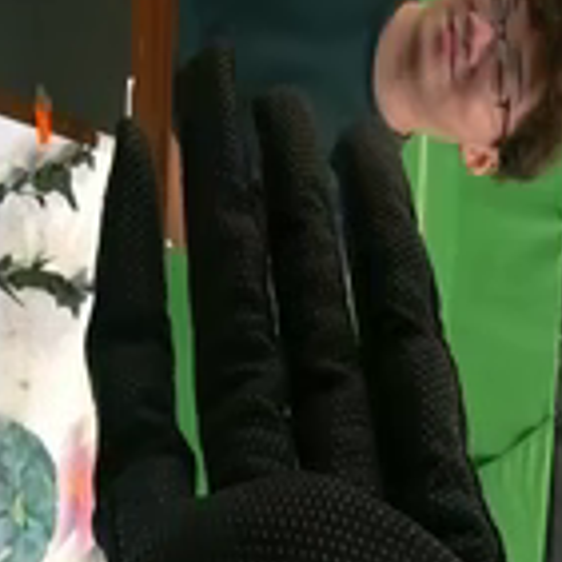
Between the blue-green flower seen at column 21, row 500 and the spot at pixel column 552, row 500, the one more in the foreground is the blue-green flower seen at column 21, row 500.
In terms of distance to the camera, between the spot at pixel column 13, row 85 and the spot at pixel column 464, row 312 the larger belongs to the spot at pixel column 464, row 312.
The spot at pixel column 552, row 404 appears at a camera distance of 1.44m.
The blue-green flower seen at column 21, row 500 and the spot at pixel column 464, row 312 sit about 1.41m from each other.
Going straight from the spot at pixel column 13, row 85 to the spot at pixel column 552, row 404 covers 1.61m.
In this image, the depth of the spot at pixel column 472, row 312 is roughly 1.44m.
